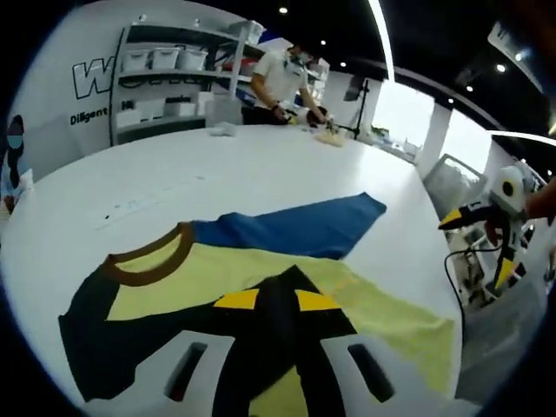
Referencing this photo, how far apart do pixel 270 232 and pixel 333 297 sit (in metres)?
0.129

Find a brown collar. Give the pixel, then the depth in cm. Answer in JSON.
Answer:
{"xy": [148, 266], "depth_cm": 16.9}

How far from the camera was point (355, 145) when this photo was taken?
1305 millimetres

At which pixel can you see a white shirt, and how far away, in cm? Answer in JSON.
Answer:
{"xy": [281, 78], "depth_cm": 120.3}

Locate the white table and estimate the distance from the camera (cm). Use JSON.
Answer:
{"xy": [260, 164], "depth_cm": 51.8}

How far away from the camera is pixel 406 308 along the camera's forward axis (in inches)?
6.91

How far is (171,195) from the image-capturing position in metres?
0.307

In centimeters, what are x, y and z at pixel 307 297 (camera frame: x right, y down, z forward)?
(1.5, 5.1, 9.7)

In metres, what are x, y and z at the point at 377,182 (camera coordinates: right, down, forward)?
(0.350, -0.094, 0.604)

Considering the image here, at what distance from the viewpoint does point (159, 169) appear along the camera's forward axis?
391 millimetres

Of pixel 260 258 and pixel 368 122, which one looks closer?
pixel 260 258

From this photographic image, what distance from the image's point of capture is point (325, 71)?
3944mm

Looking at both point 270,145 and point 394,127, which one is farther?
point 394,127

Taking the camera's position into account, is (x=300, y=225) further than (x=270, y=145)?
No

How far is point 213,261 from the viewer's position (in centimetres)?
20.3

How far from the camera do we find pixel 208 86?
220.5 centimetres

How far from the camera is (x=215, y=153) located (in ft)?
1.792

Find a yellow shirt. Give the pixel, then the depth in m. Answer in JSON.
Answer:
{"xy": [260, 269], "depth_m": 0.207}

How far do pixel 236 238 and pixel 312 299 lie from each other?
0.167 meters

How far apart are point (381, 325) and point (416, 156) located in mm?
5702

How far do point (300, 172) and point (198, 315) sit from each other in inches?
17.61
